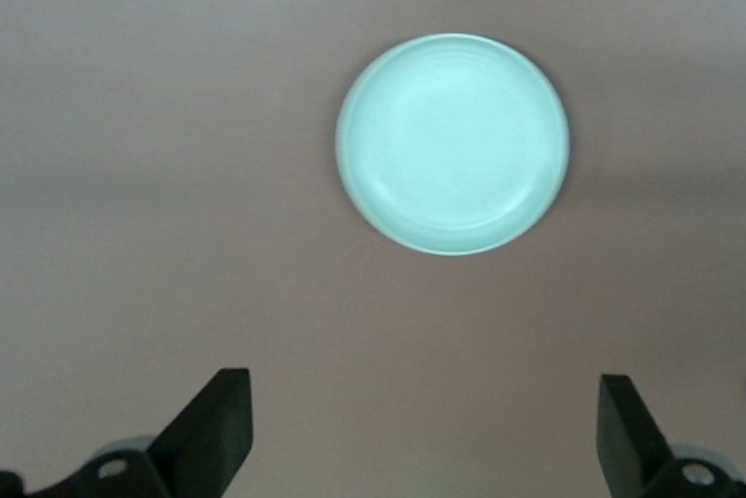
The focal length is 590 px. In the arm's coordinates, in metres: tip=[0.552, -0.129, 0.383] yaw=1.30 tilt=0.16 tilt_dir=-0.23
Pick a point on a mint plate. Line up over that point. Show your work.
Mint plate: pixel (451, 142)
Where the gripper would land: (448, 145)
Offset right in the image ≈ 0.002 m
Offset up in the image ≈ 0.003 m
Image right, in the arm's axes = (cos(yaw), sin(yaw)) = (cos(1.30), sin(1.30)) = (0.267, 0.964)
Image up, in the arm's axes = (-sin(yaw), cos(yaw)) = (-0.964, 0.267)
Move = offset right × image right + offset up × image up = 0.002 × (0.267, 0.964) + 0.003 × (-0.964, 0.267) = (-0.002, 0.003) m
Goal = tip + move = (0.552, -0.129) + (-0.002, 0.003) = (0.550, -0.126) m
Distance to move = √((-0.002)² + 0.003²) = 0.004 m
Lined up before the move (within 0.02 m)? 0.004 < 0.02, so yes
